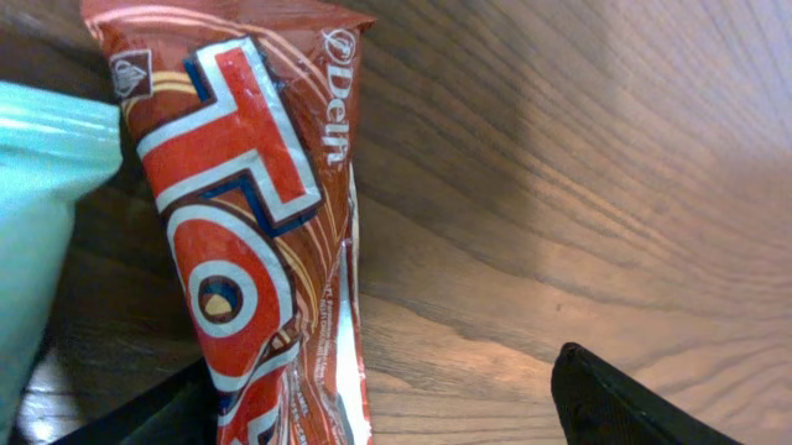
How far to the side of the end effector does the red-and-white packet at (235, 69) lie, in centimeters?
2.5 centimeters to the left.
